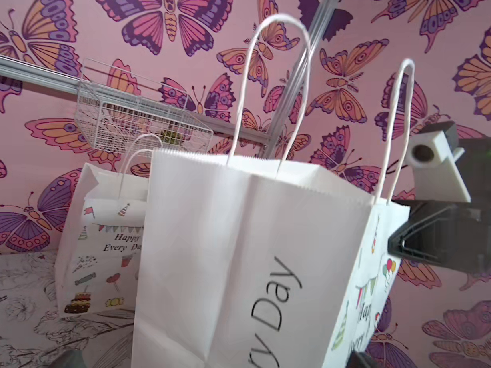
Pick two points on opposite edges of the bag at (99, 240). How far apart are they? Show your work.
True size ≈ 28.4 cm
Endpoints: (92, 312), (107, 170)
Apparent size = √((107 - 92)² + (312 - 170)²) = 143 px
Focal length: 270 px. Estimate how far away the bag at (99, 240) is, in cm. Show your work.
Distance from the camera = focal length · true size / apparent size = 270 · 28.4 / 143 = 53.6 cm
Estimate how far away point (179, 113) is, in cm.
70.3
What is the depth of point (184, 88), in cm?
72.7
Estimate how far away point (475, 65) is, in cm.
60.6
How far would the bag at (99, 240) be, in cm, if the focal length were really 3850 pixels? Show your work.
Distance from the camera = focal length · true size / apparent size = 3850 · 28.4 / 143 = 764.6 cm
